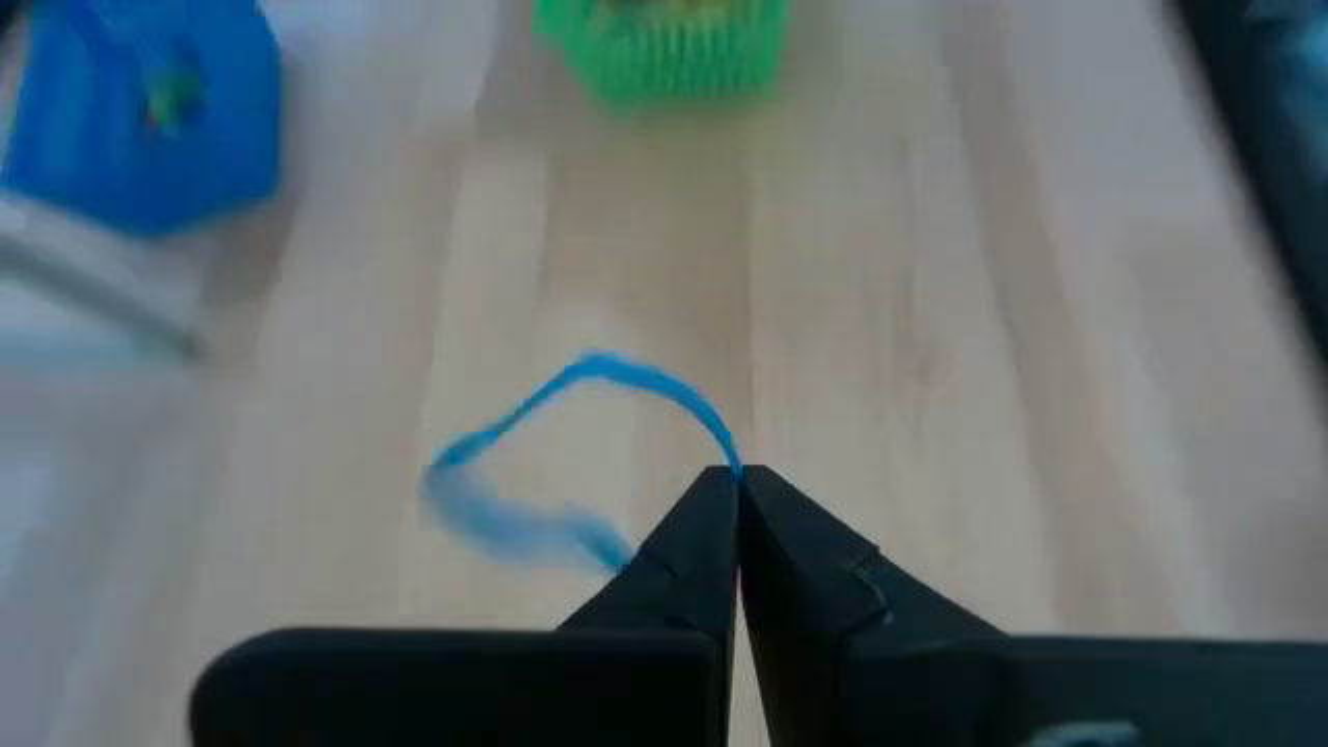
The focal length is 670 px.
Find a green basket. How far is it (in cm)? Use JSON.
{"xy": [648, 54], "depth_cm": 29.5}
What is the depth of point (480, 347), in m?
0.295
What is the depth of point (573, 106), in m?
0.343
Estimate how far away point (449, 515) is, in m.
0.265
